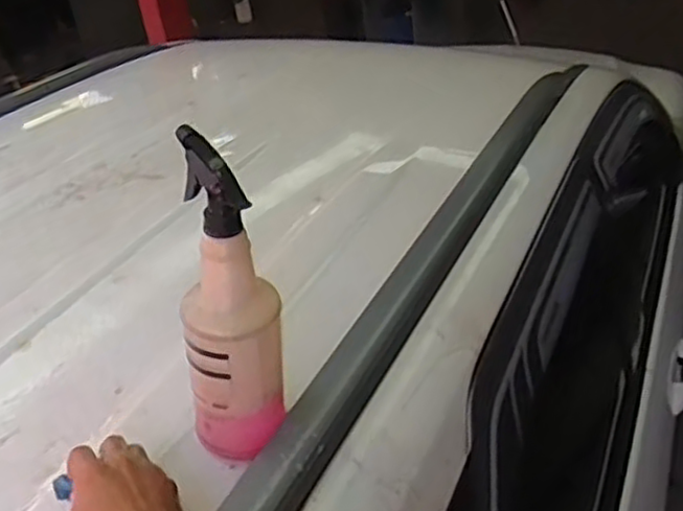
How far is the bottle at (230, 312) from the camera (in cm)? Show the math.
Opposite edges: (215, 149), (228, 460)
Actual size ≈ 26.1 cm
Size in the image = √((228 - 215)² + (460 - 149)²) = 311 px
Focal length ≈ 730 px
Distance = focal length · actual size / size in the image = 730 · 26.1 / 311 = 61.3 cm
